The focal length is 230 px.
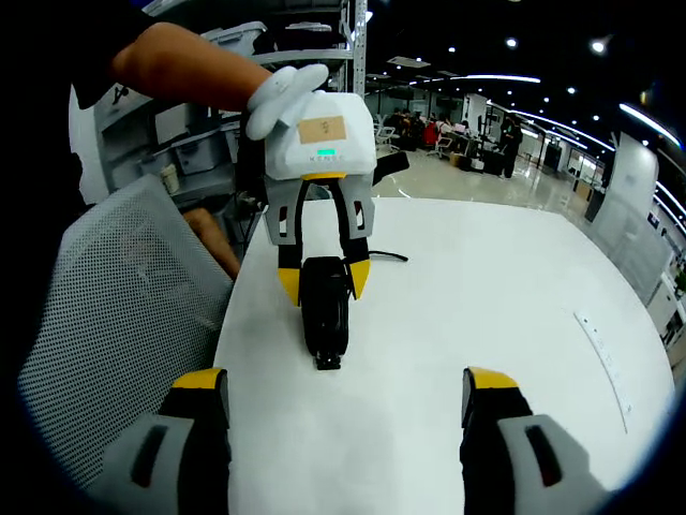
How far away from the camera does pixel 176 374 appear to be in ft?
0.562

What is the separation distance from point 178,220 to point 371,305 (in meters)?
0.278

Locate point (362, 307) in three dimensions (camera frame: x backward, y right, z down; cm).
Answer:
(-28.1, 2.0, 5.3)

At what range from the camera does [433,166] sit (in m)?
3.676

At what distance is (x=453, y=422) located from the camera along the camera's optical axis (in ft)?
0.533

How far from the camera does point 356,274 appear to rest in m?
0.214

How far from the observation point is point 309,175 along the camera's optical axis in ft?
0.415

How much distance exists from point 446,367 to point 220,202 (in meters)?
1.480

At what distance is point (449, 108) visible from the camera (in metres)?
4.345

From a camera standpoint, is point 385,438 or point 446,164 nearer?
point 385,438

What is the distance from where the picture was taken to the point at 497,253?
38.4 centimetres

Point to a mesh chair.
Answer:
[118,323]

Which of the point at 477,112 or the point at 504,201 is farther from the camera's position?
the point at 477,112

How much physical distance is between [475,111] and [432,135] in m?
1.892

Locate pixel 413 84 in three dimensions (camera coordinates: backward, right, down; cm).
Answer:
(-408.4, 163.2, -446.0)

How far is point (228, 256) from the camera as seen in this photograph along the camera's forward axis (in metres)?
0.827

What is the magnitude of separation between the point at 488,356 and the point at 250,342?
11.09 inches

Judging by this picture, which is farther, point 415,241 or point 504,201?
point 504,201
